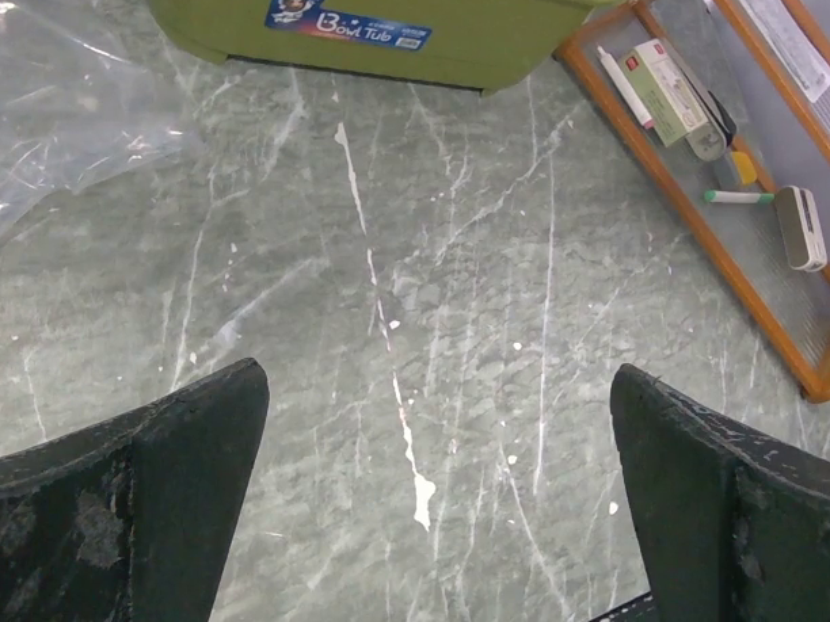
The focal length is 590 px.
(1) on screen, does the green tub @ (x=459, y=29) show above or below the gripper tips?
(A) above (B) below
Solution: (A)
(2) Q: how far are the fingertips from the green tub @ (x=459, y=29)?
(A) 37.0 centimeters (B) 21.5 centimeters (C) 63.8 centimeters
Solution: (A)
